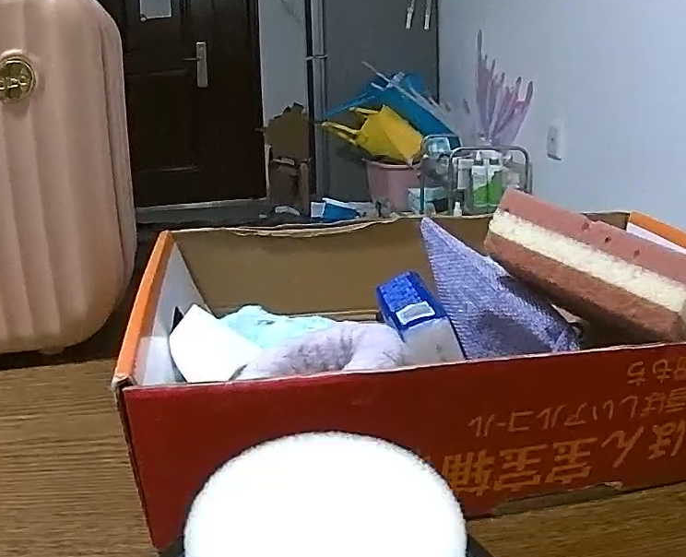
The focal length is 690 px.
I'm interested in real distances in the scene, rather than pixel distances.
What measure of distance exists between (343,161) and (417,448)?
278.1cm

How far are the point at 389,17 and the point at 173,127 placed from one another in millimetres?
2145

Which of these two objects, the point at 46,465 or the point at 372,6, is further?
the point at 372,6

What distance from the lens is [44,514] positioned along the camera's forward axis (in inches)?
10.05

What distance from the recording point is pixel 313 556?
117 mm

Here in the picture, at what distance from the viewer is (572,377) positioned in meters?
0.234

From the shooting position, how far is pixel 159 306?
0.304 m

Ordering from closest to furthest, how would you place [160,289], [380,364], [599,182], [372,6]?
[380,364] < [160,289] < [599,182] < [372,6]

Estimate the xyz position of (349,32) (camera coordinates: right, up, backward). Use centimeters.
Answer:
(3.3, 106.0, -283.8)

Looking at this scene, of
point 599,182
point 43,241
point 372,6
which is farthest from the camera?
point 372,6

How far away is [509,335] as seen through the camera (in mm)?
300

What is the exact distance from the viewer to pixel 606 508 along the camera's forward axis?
0.829ft

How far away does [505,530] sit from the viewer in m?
0.243

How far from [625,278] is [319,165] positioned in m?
2.836

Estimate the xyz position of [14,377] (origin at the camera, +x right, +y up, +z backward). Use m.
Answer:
(-0.199, -0.055, -0.382)

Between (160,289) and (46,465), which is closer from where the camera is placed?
(46,465)

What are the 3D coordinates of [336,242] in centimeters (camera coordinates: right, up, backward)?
(-0.4, 2.3, -44.0)

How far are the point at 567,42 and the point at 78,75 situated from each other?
1.588m

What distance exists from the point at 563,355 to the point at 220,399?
0.384 ft

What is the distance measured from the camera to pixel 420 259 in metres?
0.451

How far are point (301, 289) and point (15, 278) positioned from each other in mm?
180

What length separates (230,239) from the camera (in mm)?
428

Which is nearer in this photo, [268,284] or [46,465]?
[46,465]
